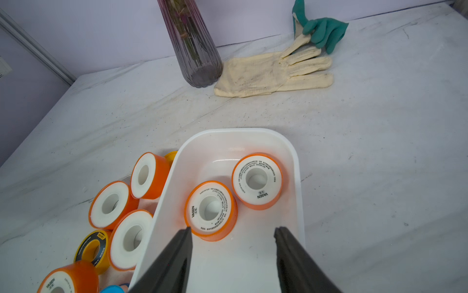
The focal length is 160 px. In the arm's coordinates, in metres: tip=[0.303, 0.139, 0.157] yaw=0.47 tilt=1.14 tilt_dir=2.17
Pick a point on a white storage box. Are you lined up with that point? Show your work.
White storage box: at (236, 130)
Where the gripper would land, going straight down: (260, 259)
Gap right in the picture ≈ -0.013 m
Gap up in the picture ≈ 0.137 m
Picture right, in the arm's axes = (cos(yaw), sin(yaw)) = (cos(0.47), sin(0.47)) = (0.892, 0.453)
Picture up, in the arm's axes = (-sin(yaw), cos(yaw)) = (-0.453, 0.892)
Move = gap right · picture right + gap up · picture up = -0.013 · (0.892, 0.453) + 0.137 · (-0.453, 0.892) = (-0.074, 0.116) m
New position = tip + move = (0.303, 0.139) + (-0.074, 0.116) = (0.229, 0.255) m
Distance to move = √((-0.074)² + 0.116²) = 0.138 m
Lined up (within 0.02 m)? 0.138 ≥ 0.02, so no
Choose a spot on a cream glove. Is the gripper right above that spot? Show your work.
Cream glove: at (265, 73)
Where the gripper would land, going straight down: (260, 259)
Gap right in the picture ≈ 0.046 m
Gap up in the picture ≈ 0.322 m
Picture right, in the arm's axes = (cos(yaw), sin(yaw)) = (cos(0.47), sin(0.47)) = (0.892, 0.453)
Picture up, in the arm's axes = (-sin(yaw), cos(yaw)) = (-0.453, 0.892)
Move = gap right · picture right + gap up · picture up = 0.046 · (0.892, 0.453) + 0.322 · (-0.453, 0.892) = (-0.105, 0.308) m
New position = tip + move = (0.303, 0.139) + (-0.105, 0.308) = (0.198, 0.447) m
Distance to move = √((-0.105)² + 0.308²) = 0.325 m
Lined up (within 0.02 m)? 0.325 ≥ 0.02, so no
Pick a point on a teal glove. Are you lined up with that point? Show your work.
Teal glove: at (327, 28)
Where the gripper would land, going straight down: (260, 259)
Gap right in the picture ≈ 0.179 m
Gap up in the picture ≈ 0.366 m
Picture right, in the arm's axes = (cos(yaw), sin(yaw)) = (cos(0.47), sin(0.47)) = (0.892, 0.453)
Picture up, in the arm's axes = (-sin(yaw), cos(yaw)) = (-0.453, 0.892)
Move = gap right · picture right + gap up · picture up = 0.179 · (0.892, 0.453) + 0.366 · (-0.453, 0.892) = (-0.006, 0.408) m
New position = tip + move = (0.303, 0.139) + (-0.006, 0.408) = (0.297, 0.547) m
Distance to move = √((-0.006)² + 0.408²) = 0.408 m
Lined up (within 0.02 m)? 0.408 ≥ 0.02, so no
